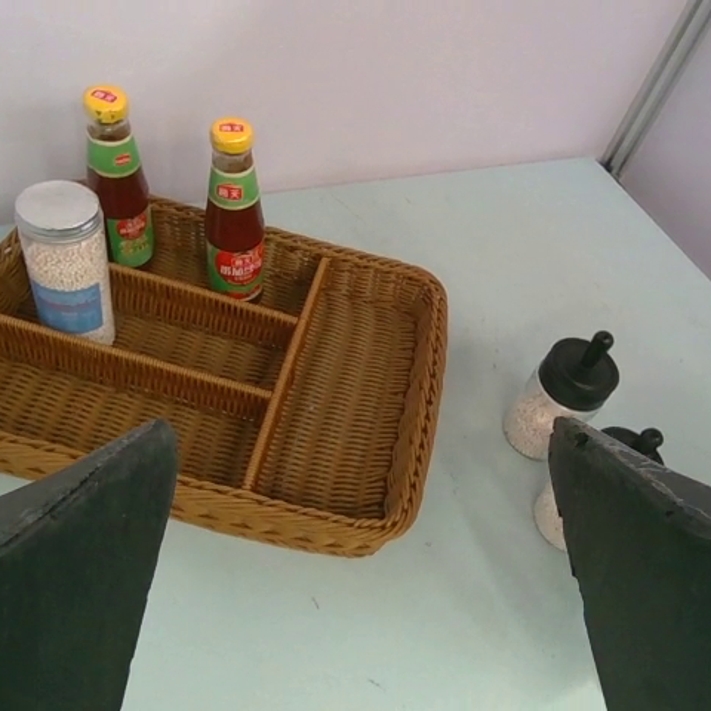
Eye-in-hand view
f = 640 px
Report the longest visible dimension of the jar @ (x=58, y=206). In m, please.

0.120m.

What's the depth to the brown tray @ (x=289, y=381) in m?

0.540m.

